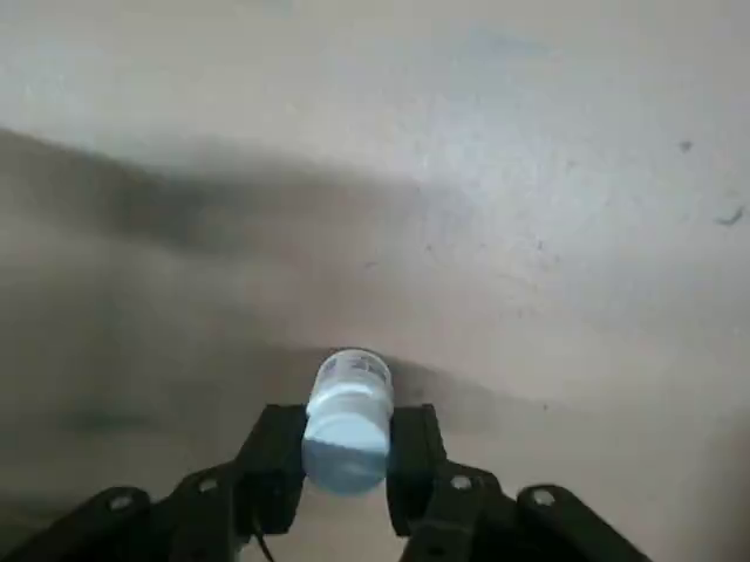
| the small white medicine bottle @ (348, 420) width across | 25 mm. |
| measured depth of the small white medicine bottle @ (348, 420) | 130 mm. |
